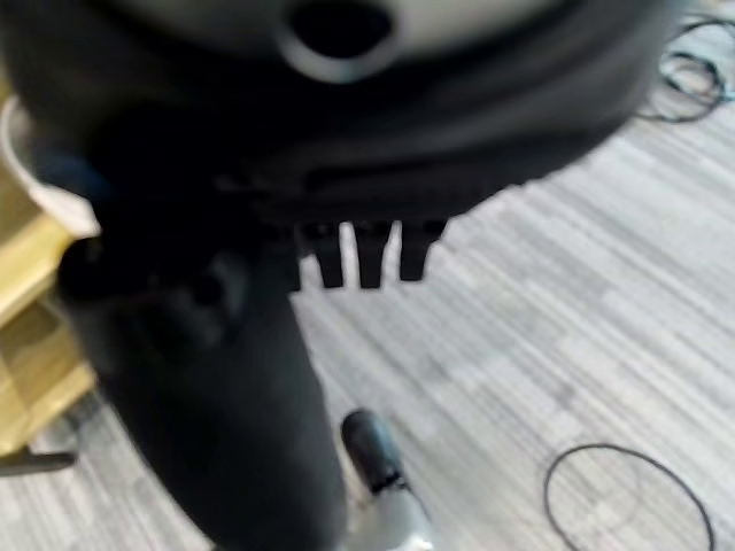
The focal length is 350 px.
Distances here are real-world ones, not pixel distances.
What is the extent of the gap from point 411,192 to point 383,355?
52.1 centimetres

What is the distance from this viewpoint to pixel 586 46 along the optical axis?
42mm

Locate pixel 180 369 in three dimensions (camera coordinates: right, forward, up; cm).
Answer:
(-3.5, 6.5, -1.6)

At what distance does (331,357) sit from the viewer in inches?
22.68

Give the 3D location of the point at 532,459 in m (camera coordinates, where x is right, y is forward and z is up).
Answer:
(0.238, 0.490, -0.247)

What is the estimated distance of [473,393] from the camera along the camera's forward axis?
0.528m

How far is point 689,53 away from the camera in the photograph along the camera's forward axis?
0.672m

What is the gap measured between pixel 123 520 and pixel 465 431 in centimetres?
54.8

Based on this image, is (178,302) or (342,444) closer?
(178,302)

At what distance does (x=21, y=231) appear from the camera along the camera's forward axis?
0.359m

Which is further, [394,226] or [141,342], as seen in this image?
[394,226]

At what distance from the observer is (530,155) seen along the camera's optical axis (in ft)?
0.176

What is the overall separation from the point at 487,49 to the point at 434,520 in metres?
0.570

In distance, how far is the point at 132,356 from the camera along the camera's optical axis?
0.062 metres

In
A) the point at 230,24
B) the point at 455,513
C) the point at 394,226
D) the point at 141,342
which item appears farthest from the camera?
the point at 455,513

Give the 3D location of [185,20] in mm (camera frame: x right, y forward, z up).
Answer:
(-21, 40, 31)

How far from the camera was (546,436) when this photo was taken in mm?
498

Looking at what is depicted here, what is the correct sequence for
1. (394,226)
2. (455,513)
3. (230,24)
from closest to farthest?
(230,24)
(394,226)
(455,513)

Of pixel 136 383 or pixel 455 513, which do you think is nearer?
pixel 136 383

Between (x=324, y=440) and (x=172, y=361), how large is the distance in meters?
0.050

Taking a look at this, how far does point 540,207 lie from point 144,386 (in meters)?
0.683

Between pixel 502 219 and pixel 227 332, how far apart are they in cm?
63.4

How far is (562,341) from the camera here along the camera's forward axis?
539mm
